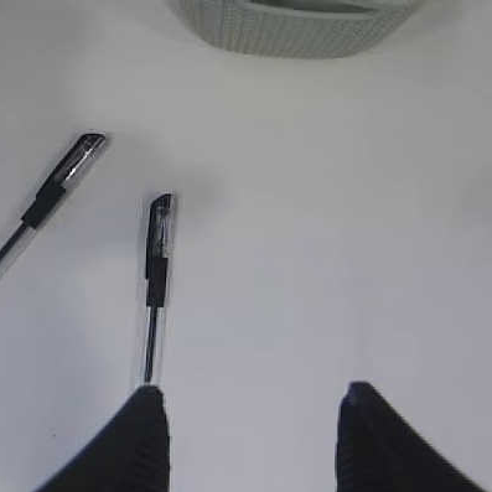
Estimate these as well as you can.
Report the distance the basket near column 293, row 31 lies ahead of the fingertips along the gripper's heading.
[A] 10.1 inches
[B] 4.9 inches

[A]

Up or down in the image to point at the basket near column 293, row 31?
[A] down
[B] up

[B]

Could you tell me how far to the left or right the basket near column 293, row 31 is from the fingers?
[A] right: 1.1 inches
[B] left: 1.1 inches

[A]

